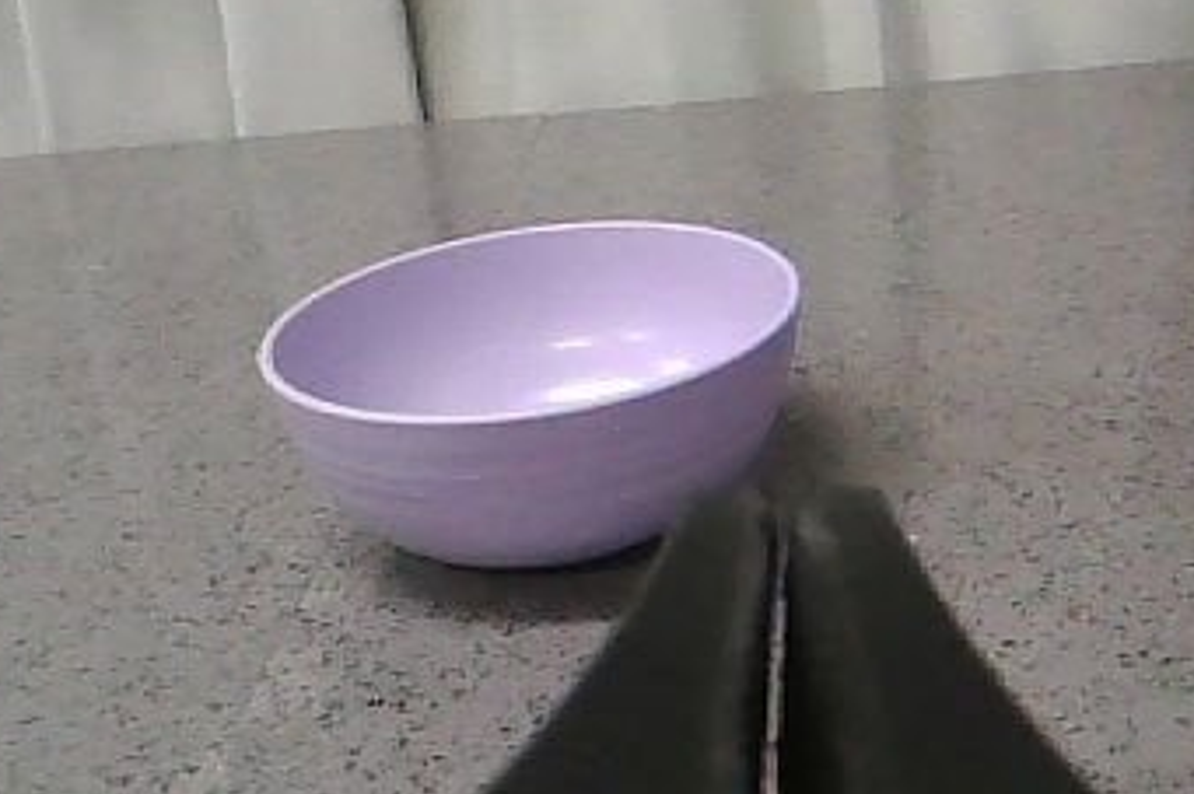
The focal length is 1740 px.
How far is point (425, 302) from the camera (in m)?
0.477
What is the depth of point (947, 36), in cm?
88.5
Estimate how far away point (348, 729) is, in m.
0.364
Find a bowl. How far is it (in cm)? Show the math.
Location: (604, 403)
Edges: (288, 424), (785, 369)
Size in pixels = sqrt((785 - 288)^2 + (424 - 369)^2) = 500 px
Real size: about 11.3 cm
Depth = focal length * real size / size in pixels = 1740 * 11.3 / 500 = 39.3 cm
